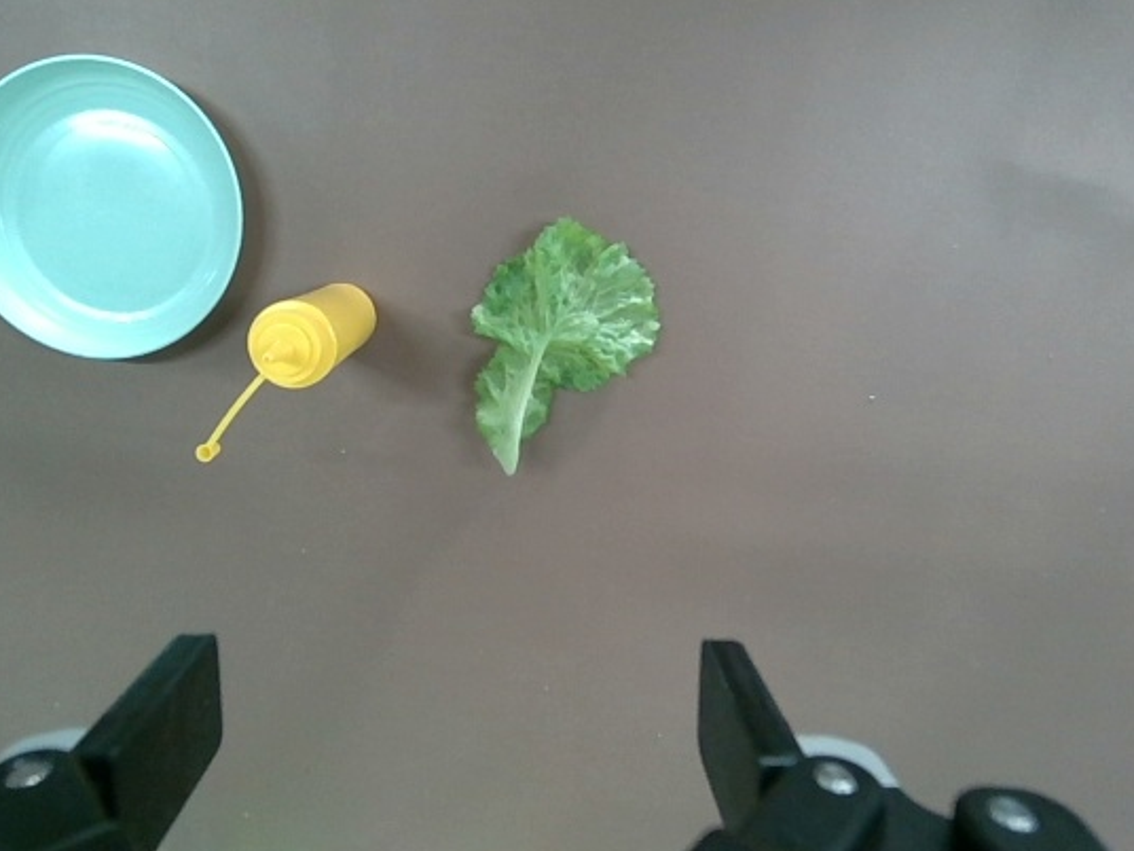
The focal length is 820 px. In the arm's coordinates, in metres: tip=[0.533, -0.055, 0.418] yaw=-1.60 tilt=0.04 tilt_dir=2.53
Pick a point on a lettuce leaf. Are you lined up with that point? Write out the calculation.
Lettuce leaf: at (559, 333)
Where the gripper would land: (511, 363)
Error right in the image ≈ 0.032 m
Error up in the image ≈ 0.020 m
Image right, in the arm's axes = (cos(yaw), sin(yaw)) = (cos(-1.60), sin(-1.60)) = (-0.029, -1.000)
Image up, in the arm's axes = (-sin(yaw), cos(yaw)) = (1.000, -0.029)
Move = error right × image right + error up × image up = 0.032 × (-0.029, -1.000) + 0.020 × (1.000, -0.029) = (0.019, -0.033) m
Goal = tip + move = (0.533, -0.055) + (0.019, -0.033) = (0.552, -0.088) m
Distance to move = √(0.019² + (-0.033)²) = 0.038 m
Lined up (within 0.02 m)? 0.038 ≥ 0.02, so no
